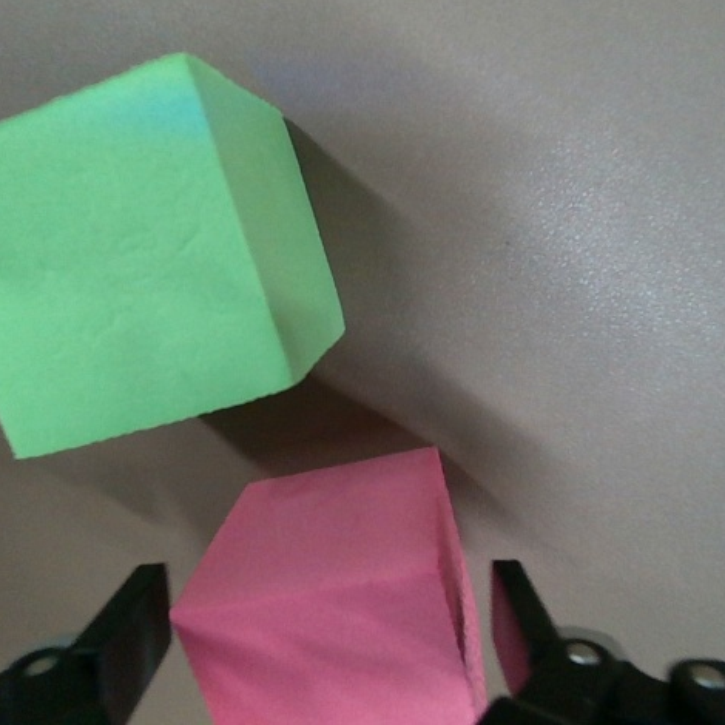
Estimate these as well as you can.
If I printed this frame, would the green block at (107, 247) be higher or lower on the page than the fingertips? In the frame, the green block at (107, 247) appears higher than the fingertips.
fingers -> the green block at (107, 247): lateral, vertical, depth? 1.4 inches to the left, 3.4 inches up and 2.1 inches back.
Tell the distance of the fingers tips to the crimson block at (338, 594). That's about 2.0 inches.
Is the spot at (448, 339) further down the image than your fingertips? No.
